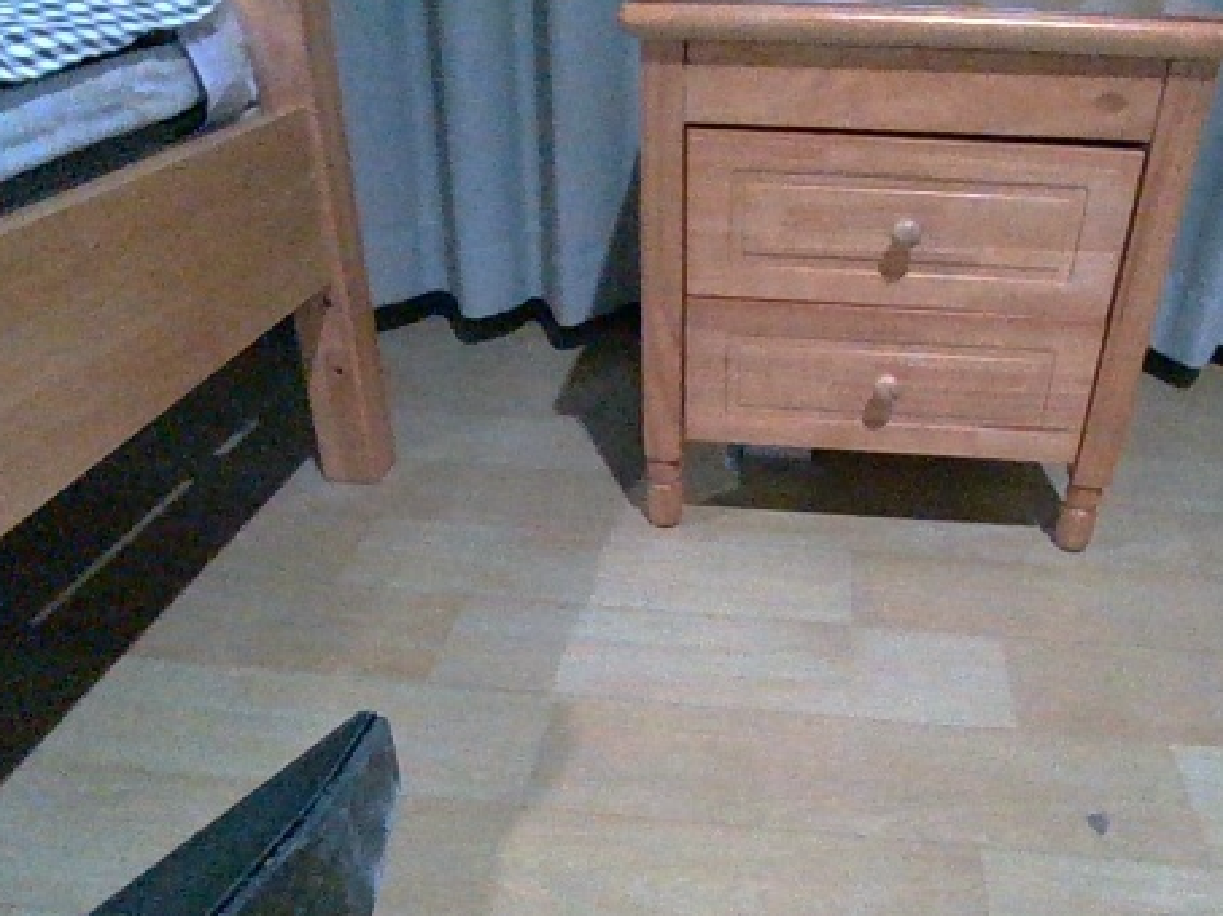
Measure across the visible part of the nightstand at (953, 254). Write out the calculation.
Physical span ≈ 43.3 cm
Endpoints: (642, 237), (1164, 267)
Span in the image = √((1164 - 642)² + (267 - 237)²) = 523 px
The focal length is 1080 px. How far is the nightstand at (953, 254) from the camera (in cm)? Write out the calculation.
Distance from the camera = focal length × physical span / span in the image = 1080 × 43.3 / 523 = 89.4 cm
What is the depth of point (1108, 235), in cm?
88.2
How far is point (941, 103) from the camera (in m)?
0.834
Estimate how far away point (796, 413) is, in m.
0.997
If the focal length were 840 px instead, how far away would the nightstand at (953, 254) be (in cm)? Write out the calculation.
Distance from the camera = focal length × physical span / span in the image = 840 × 43.3 / 523 = 69.5 cm
